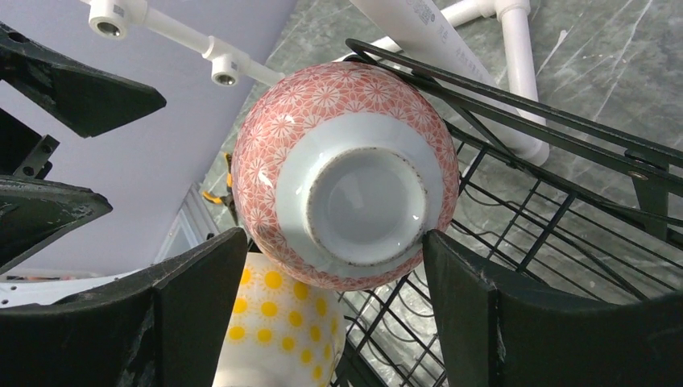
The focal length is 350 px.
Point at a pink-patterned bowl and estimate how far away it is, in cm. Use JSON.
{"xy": [345, 163], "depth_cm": 12.6}
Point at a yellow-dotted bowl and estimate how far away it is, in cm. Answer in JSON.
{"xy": [283, 346], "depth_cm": 16.3}
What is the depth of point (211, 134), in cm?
76.4
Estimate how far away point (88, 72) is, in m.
0.204
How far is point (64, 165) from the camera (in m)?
0.636
